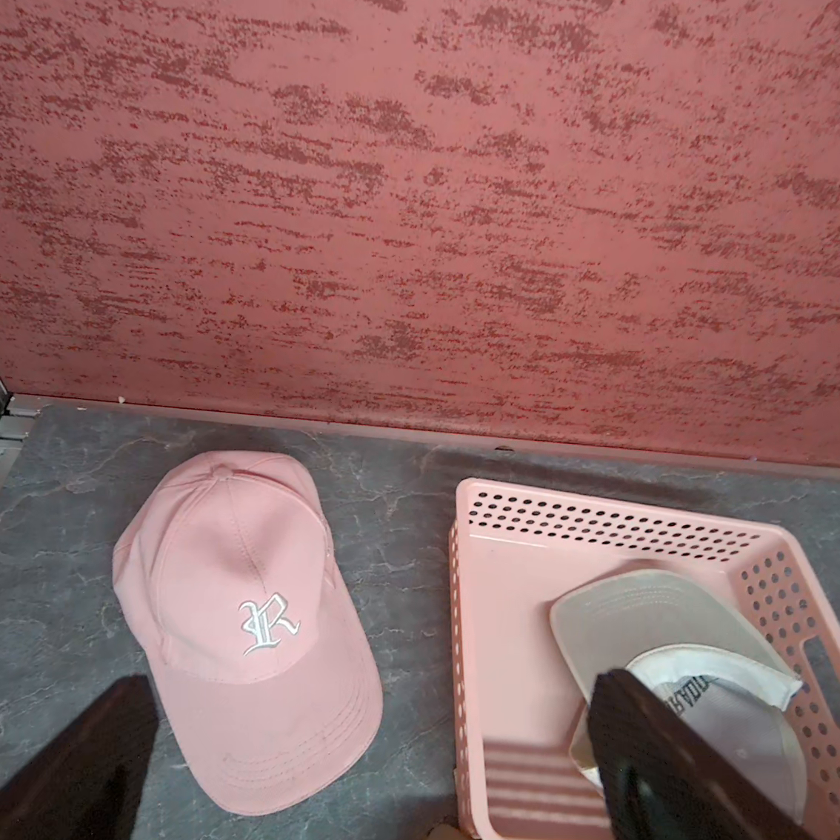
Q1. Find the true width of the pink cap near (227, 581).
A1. 0.165 metres

